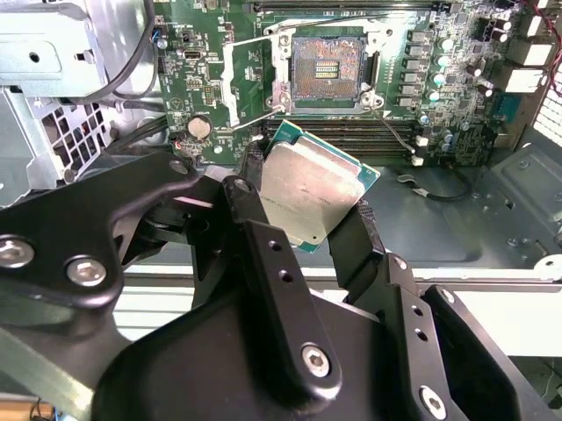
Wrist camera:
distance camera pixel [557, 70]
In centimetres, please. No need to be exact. Approximately 25 centimetres.
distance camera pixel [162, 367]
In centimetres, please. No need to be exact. Approximately 6 centimetres.
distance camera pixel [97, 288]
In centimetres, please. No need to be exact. Approximately 6 centimetres.
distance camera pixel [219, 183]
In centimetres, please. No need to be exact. Approximately 12 centimetres.
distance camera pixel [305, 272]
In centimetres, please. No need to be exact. Approximately 22 centimetres.
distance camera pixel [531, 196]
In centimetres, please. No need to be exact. Approximately 24 centimetres.
